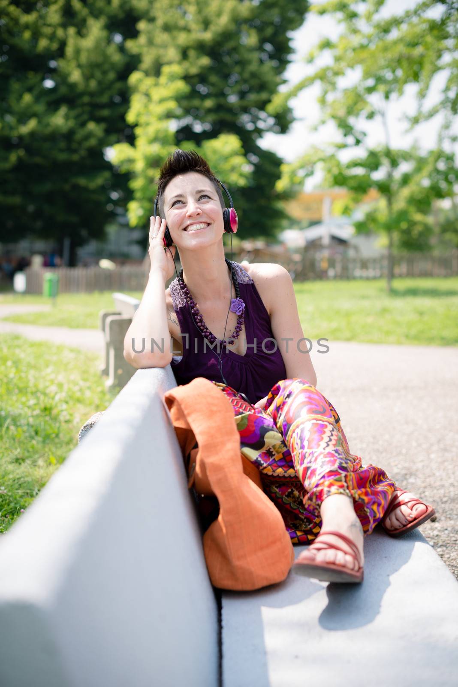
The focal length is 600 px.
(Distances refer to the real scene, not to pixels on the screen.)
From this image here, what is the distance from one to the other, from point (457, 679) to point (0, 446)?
3.48m

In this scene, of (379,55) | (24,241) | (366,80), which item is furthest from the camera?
(24,241)

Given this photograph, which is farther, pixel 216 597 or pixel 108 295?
pixel 108 295

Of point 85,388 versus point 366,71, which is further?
point 366,71

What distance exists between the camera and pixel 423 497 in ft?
11.9

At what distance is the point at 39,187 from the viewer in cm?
2800

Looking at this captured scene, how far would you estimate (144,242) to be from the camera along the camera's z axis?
32188mm

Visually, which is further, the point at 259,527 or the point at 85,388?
the point at 85,388

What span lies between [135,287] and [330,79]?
11146mm

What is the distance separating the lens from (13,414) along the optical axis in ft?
16.1

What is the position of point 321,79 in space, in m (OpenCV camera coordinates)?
(2.16, -6.15, 13.98)

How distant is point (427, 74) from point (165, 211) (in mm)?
10233

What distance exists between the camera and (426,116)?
14133 millimetres

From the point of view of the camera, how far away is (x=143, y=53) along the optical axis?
96.4 feet

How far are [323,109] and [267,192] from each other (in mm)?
13417

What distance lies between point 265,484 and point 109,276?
21.6m

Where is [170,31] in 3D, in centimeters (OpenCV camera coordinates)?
(-295, -1563, 2998)

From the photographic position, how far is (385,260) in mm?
31672

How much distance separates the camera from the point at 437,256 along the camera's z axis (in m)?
33.0

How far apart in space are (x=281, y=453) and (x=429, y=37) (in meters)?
10.8

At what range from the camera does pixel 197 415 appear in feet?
5.88

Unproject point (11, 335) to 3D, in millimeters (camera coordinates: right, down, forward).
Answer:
(-3735, -144, 10273)

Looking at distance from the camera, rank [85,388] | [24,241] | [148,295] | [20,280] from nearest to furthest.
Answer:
[148,295] < [85,388] < [20,280] < [24,241]
